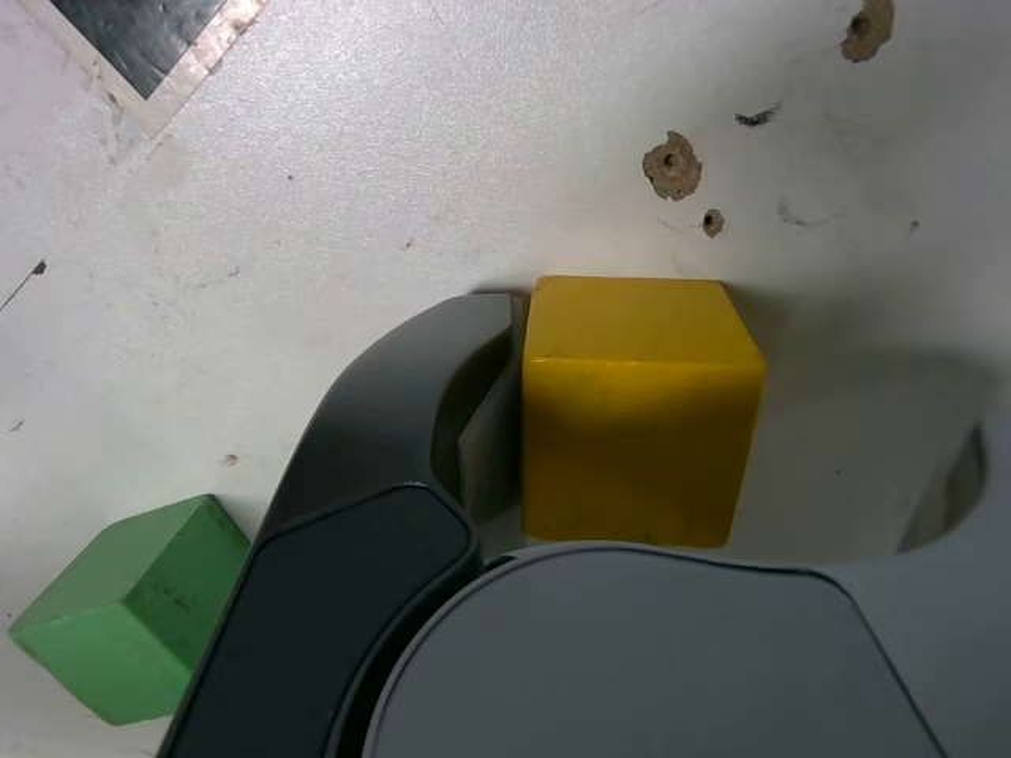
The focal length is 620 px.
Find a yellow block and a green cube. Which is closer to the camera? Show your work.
Yellow block: at (643, 370), depth: about 10.2 cm
Green cube: at (120, 627), depth: about 14.7 cm
Compare the depths: 10.2 < 14.7
Answer: yellow block
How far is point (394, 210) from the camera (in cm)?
13.0
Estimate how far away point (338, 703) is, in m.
0.059
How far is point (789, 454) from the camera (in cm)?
14.8
